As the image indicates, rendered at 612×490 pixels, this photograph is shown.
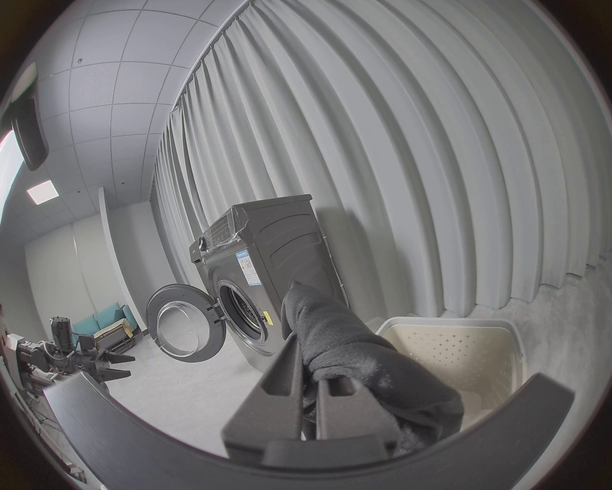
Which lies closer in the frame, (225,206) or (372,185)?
(372,185)

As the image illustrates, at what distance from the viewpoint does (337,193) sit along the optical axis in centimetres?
87.5

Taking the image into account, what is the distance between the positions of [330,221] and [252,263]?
0.540 metres

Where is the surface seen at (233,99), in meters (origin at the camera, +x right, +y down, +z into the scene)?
(-0.583, -1.154, 0.985)

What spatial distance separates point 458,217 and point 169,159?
9.204ft

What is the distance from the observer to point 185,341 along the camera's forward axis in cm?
68.7

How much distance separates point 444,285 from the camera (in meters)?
0.689

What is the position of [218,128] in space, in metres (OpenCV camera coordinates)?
(-0.749, -0.975, 1.122)

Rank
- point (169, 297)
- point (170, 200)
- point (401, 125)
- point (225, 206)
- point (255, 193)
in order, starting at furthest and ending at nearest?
point (170, 200)
point (225, 206)
point (255, 193)
point (169, 297)
point (401, 125)

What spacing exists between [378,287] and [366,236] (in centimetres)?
29.6

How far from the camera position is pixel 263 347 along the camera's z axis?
0.639m

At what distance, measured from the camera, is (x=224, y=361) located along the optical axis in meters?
1.007

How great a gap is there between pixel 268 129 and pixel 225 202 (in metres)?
0.701

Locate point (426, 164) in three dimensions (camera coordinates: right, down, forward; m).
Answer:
(0.511, -0.338, 0.569)

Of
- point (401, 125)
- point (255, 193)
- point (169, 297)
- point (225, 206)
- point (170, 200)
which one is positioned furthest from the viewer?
point (170, 200)

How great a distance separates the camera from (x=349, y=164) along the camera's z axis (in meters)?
0.728

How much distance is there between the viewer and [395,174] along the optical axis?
25.39 inches

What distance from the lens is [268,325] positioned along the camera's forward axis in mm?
524

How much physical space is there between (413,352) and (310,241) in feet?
1.821

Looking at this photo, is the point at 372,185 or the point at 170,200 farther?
the point at 170,200

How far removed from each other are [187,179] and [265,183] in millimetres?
1124

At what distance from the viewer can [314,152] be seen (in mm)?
839

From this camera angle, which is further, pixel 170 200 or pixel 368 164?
pixel 170 200
